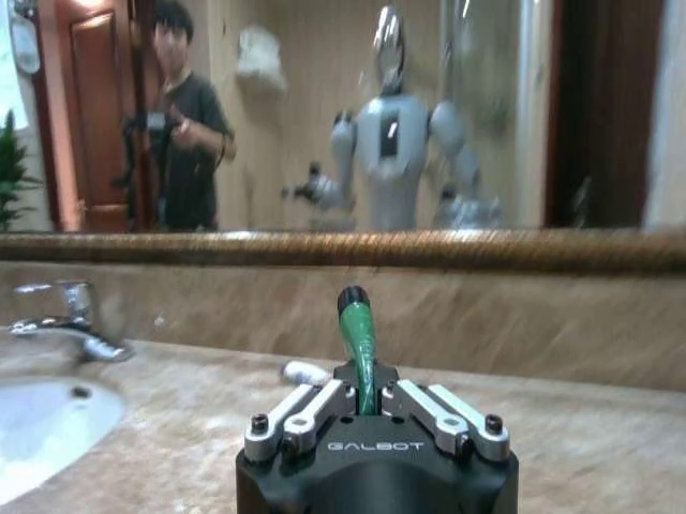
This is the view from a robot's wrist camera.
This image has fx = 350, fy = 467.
What's the distance to the spot at pixel (403, 217) from the camera position?
Options: 2.28 m | 1.43 m
1.43 m
What's the distance to the spot at pixel (280, 139) from the camera position?
Options: 5.60 m | 3.08 m
3.08 m
What's the distance to the spot at pixel (108, 380) from the camera position?
Options: 1.20 m | 0.61 m
0.61 m
